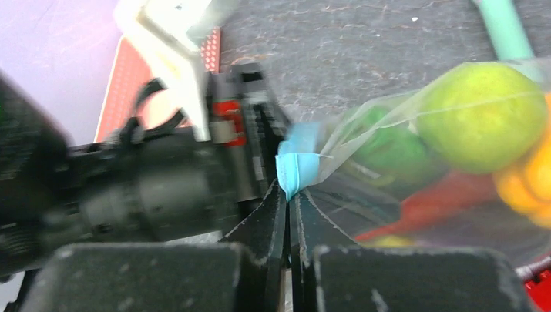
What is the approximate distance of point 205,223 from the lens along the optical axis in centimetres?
15.4

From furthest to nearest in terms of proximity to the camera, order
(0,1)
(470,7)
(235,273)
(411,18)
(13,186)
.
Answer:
(0,1) > (411,18) > (470,7) > (13,186) > (235,273)

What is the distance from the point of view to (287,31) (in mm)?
587

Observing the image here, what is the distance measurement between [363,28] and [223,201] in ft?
1.468

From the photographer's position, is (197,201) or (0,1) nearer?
(197,201)

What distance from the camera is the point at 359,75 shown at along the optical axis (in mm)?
474

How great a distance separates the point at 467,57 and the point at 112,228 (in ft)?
1.421

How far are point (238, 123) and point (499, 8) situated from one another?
0.399 meters

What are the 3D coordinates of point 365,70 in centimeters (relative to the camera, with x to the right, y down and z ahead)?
(13.1, -12.4, 47.2)

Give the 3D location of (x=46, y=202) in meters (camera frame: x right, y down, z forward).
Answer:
(-0.089, 0.018, 0.134)

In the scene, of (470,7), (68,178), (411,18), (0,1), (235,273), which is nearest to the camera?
(235,273)

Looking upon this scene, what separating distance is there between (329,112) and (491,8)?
235mm

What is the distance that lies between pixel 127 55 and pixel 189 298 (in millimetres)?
765

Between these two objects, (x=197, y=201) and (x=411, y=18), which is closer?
(x=197, y=201)

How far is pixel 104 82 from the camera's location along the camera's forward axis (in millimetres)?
725

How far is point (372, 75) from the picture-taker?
463mm

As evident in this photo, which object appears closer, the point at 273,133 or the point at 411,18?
the point at 273,133

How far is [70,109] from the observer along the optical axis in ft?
2.304

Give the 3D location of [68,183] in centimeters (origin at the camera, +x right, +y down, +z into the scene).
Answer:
(-8.4, 1.1, 13.9)

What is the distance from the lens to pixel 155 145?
156 mm

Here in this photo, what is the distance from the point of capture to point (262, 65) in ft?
1.913

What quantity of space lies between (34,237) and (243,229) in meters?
0.104

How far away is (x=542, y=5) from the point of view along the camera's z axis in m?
0.383
